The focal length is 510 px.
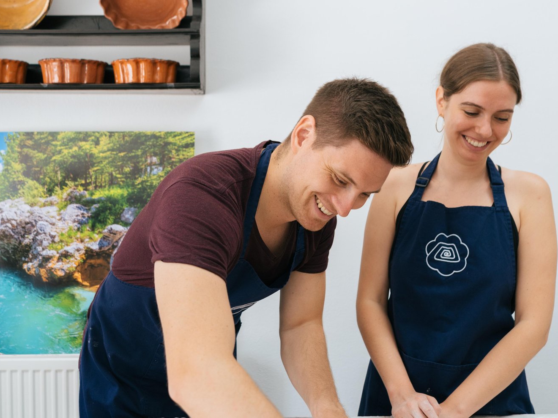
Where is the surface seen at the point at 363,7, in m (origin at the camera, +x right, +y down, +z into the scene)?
(0.33, -0.79, 1.98)

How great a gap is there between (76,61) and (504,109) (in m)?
1.38

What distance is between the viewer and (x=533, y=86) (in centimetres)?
201

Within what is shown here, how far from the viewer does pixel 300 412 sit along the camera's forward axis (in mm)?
2087

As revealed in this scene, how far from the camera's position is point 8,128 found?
1.95 metres

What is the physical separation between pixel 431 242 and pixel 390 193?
169mm

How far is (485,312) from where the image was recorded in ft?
4.18

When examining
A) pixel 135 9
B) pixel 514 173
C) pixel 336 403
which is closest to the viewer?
pixel 336 403

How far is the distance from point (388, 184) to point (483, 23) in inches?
40.5

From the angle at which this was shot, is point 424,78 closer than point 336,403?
No

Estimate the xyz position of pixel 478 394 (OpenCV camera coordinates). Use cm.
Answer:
(46, 43, 116)

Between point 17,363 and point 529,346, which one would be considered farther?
point 17,363

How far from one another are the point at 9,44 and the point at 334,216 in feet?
4.99

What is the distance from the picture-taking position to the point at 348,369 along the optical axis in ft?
6.82

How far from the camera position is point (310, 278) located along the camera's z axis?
4.12 ft

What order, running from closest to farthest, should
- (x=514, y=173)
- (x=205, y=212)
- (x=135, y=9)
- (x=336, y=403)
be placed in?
(x=205, y=212) → (x=336, y=403) → (x=514, y=173) → (x=135, y=9)

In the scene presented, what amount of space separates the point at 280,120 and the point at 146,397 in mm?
1163

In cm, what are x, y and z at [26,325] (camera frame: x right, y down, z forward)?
(-97, 45, 196)

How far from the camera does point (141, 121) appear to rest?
1.96 metres

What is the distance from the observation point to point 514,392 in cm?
129

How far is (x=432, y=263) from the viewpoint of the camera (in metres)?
1.33

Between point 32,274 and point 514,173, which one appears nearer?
point 514,173

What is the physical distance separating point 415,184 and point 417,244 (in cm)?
17
